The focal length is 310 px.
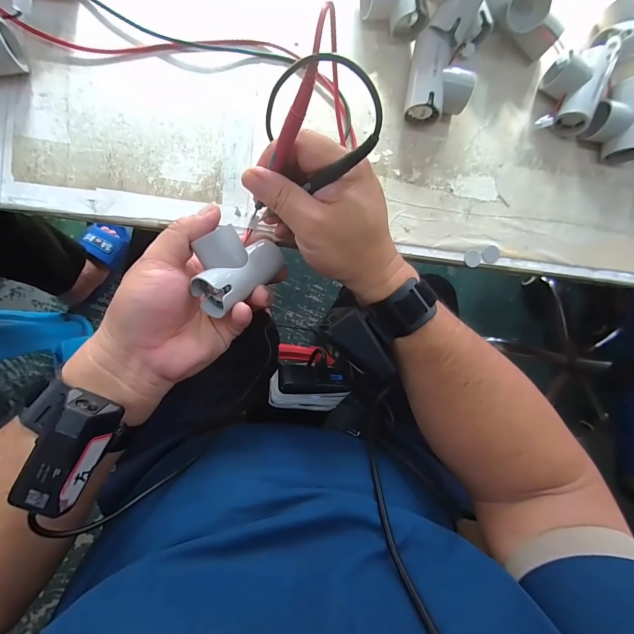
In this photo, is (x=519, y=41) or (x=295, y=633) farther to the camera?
(x=519, y=41)

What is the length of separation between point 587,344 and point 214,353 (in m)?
1.516

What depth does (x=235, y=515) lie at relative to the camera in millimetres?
211

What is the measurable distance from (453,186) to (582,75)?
162mm

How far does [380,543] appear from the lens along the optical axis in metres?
0.210

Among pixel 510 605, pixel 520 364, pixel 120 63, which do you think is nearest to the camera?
pixel 510 605

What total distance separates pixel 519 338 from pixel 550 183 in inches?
38.56

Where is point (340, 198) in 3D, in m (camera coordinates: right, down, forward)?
(0.016, -0.080, 0.210)

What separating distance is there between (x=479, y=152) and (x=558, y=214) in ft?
0.373

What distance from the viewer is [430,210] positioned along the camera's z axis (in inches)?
12.31

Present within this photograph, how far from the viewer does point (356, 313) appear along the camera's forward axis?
24.2 centimetres

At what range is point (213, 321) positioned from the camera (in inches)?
10.02

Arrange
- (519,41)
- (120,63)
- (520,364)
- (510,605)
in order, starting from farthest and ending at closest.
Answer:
(520,364) > (519,41) > (120,63) > (510,605)

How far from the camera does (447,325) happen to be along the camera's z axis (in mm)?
244

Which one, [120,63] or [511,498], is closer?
[511,498]

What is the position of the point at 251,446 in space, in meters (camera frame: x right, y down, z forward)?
(-0.058, 0.115, 0.274)

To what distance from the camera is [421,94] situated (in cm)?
28.5

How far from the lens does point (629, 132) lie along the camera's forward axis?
1.049 ft

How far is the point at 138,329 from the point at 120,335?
0.012 metres

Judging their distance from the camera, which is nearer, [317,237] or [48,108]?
[317,237]

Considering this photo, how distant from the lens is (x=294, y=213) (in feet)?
0.711

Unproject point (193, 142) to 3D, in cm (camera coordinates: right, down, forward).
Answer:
(-11.0, -15.5, 27.5)

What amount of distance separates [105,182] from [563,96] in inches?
17.73
